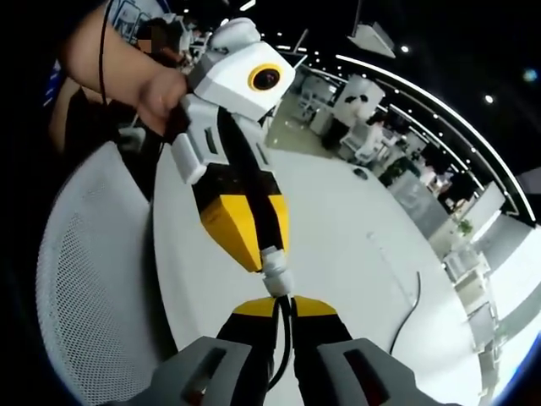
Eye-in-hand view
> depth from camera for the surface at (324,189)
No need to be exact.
62 centimeters
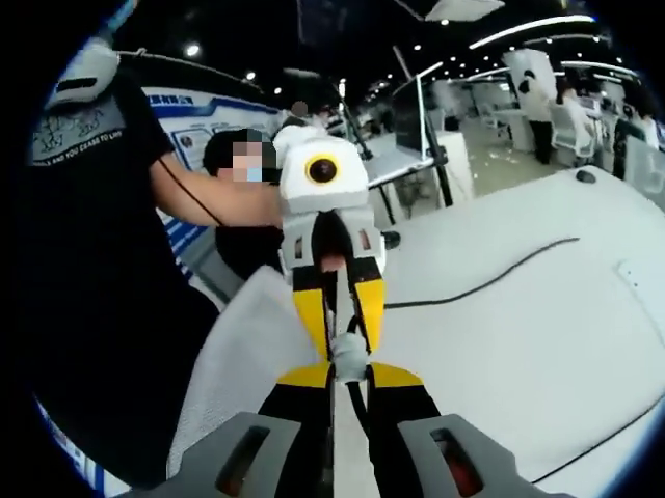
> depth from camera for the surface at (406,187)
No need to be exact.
255 centimeters
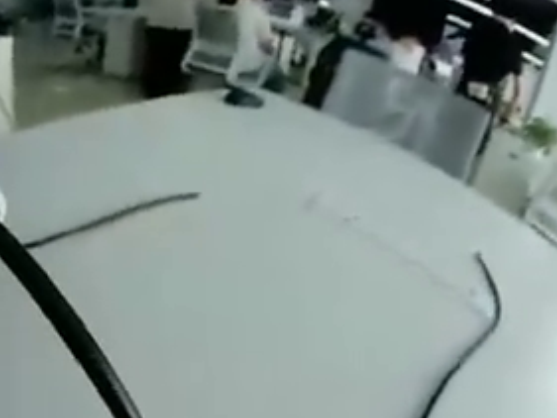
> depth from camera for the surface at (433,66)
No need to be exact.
293 centimeters
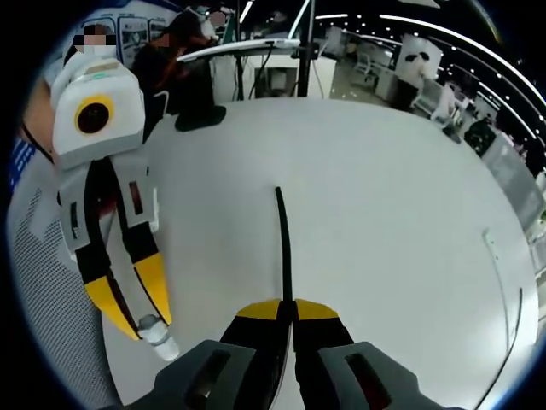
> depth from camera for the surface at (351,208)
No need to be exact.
18 centimeters
